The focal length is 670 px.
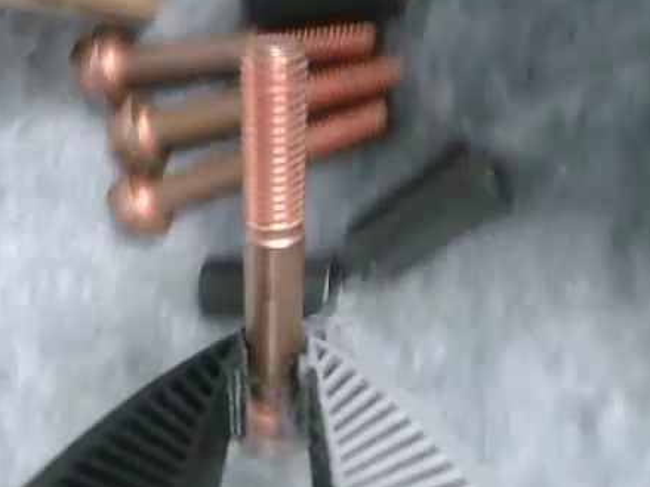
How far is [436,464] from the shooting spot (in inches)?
3.66

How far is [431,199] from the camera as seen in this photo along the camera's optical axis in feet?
0.48

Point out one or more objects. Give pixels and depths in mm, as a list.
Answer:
- copper bolt (276, 207): 110 mm

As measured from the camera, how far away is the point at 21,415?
0.697 feet

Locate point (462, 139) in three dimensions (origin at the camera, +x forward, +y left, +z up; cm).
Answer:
(15.6, -3.2, 2.4)

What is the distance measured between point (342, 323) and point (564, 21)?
0.285 ft

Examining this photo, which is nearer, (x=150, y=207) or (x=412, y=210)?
(x=412, y=210)

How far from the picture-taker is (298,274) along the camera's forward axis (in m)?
0.12

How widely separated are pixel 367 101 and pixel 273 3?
0.101 ft

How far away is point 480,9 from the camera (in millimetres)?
150

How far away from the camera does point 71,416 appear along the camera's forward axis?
20.6 centimetres

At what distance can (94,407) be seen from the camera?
0.20m

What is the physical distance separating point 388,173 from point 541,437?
0.240 feet

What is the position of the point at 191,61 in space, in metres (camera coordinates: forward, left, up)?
(0.162, 0.033, 0.045)

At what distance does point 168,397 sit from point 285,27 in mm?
89

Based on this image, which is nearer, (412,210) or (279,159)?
(279,159)

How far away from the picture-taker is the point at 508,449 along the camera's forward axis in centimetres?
16.8

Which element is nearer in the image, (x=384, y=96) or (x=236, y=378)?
(x=236, y=378)
